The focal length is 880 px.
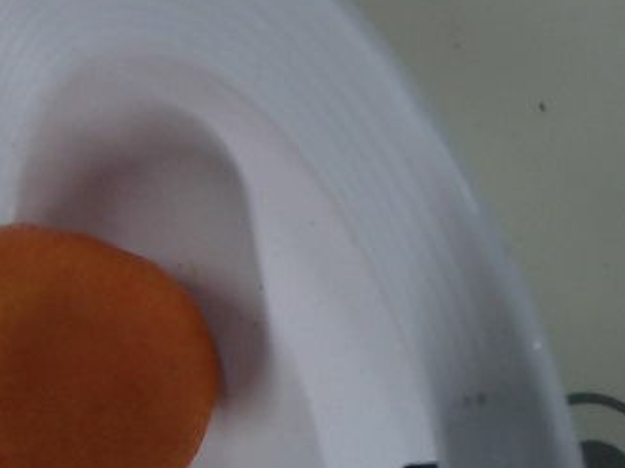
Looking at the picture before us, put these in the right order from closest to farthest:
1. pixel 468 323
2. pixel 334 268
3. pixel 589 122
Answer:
1. pixel 468 323
2. pixel 589 122
3. pixel 334 268

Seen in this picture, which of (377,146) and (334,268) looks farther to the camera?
(334,268)

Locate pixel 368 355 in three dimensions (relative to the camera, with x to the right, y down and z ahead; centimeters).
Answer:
(1.1, 2.5, 18.0)

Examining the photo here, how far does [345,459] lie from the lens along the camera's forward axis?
0.625 ft

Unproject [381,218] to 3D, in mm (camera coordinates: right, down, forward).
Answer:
(9, -2, 116)

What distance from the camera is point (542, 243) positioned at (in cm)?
17.1

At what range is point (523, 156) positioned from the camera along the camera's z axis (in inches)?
6.69

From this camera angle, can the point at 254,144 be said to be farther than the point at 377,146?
Yes

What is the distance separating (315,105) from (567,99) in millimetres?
63

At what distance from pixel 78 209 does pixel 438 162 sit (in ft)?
0.415

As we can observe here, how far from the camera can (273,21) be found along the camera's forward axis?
0.125 m

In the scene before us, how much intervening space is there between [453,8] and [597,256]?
0.189 ft

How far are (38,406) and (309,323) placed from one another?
0.055 meters

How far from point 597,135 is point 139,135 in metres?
0.095

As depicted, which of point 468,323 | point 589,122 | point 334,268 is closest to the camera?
point 468,323

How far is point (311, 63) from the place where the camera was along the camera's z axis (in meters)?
0.121

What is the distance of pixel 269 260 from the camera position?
0.193 meters

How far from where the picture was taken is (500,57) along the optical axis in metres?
0.169

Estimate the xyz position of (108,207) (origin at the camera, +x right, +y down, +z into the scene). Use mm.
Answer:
(-46, -6, 210)

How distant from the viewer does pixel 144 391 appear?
193 millimetres

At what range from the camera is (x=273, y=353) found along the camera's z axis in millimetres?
200

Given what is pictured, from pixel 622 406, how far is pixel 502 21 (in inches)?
3.12

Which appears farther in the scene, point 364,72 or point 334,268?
point 334,268
